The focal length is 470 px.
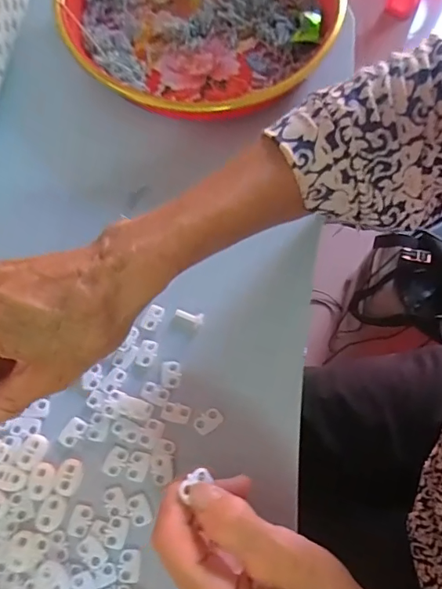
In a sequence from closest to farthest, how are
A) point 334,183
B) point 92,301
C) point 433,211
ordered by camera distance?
point 92,301, point 334,183, point 433,211

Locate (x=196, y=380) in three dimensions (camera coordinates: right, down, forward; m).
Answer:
(-0.016, 0.060, 0.307)

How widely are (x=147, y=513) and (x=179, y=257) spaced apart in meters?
0.152

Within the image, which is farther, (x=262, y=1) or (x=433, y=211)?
(x=262, y=1)

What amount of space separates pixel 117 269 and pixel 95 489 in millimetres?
138

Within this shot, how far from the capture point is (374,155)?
0.267 metres

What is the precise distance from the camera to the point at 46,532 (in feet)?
0.855

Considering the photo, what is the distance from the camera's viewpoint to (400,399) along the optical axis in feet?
1.384

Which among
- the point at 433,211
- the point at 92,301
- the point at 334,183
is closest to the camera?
the point at 92,301

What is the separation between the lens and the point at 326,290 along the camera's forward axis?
1124 millimetres

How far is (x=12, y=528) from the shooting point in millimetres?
266

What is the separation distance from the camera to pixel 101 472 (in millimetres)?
279

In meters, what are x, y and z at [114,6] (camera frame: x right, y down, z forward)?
(-0.085, -0.228, 0.452)

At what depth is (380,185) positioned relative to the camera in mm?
283

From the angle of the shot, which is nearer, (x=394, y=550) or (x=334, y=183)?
(x=334, y=183)

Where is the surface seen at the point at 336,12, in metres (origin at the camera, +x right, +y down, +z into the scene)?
(0.095, -0.217, 0.422)

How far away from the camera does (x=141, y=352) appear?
31.6 cm

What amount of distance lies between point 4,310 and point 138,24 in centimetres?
31.5

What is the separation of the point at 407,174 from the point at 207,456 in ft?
0.669

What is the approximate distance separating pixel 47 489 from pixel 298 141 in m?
0.244

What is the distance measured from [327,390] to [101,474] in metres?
0.237

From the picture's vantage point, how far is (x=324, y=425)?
42.0 cm

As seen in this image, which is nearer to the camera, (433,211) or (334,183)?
(334,183)
